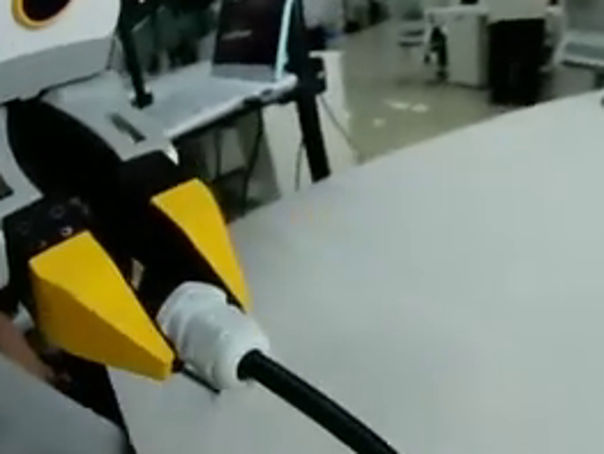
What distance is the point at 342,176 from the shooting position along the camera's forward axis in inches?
26.94

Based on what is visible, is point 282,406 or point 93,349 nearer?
point 93,349

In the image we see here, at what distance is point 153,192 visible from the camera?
0.160m

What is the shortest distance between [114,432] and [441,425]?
26.6 cm

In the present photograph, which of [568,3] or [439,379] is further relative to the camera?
[568,3]

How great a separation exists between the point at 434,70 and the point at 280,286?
4442 mm

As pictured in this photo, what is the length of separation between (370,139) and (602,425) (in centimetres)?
318.0

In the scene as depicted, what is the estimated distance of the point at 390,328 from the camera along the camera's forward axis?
0.371m

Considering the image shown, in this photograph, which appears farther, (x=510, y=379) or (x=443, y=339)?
(x=443, y=339)

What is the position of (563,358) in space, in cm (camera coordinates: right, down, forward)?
(17.9, 8.8, 29.1)

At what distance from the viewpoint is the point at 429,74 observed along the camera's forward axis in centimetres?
449.4

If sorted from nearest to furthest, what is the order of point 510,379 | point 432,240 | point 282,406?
point 510,379 → point 282,406 → point 432,240

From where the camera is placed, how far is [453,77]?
4170 millimetres

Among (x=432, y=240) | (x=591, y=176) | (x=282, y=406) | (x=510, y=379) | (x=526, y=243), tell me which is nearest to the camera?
(x=510, y=379)

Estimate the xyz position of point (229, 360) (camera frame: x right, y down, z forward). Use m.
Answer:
(-0.019, 0.032, 0.118)

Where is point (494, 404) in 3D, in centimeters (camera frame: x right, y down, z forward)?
(12.0, 11.2, 27.5)

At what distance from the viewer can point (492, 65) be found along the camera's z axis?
3.466 metres

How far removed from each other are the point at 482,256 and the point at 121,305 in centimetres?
36.9

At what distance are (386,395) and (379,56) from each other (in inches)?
200.80

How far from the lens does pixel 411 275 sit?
429 mm

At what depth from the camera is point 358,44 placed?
5294 mm

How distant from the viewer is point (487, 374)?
29.9cm

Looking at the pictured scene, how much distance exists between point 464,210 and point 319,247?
0.532 ft
